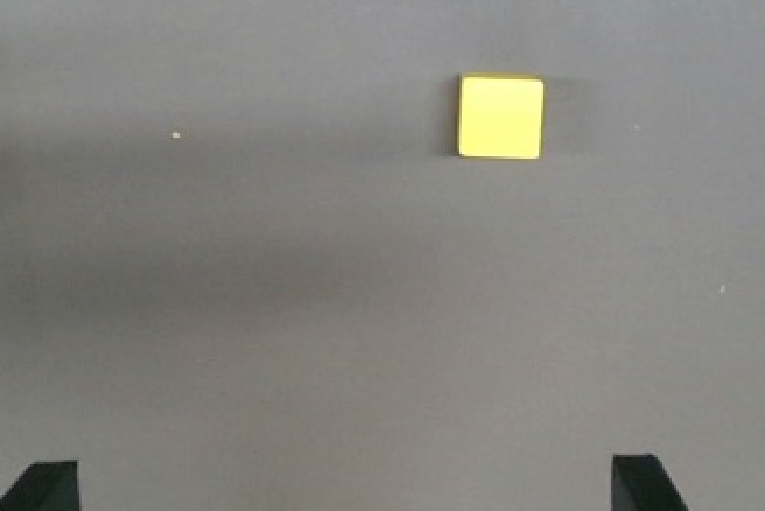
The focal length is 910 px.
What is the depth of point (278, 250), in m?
0.629
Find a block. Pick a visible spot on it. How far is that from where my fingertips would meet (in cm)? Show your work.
Where the fingertips would meet: at (347, 474), depth ≈ 16.4 cm
Block: at (497, 117), depth ≈ 56.0 cm
Forward = object depth - fingertip depth = 56.0 - 16.4 = 39.6 cm
Right of the fingertips ≈ 6.7 cm
Down from the fingertips ≈ -7.7 cm
Straight-line distance = √(forward² + right² + down²) = √(39.6² + 6.7² + (-7.7)²) = 40.9 cm
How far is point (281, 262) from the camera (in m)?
0.630
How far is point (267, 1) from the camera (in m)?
0.601
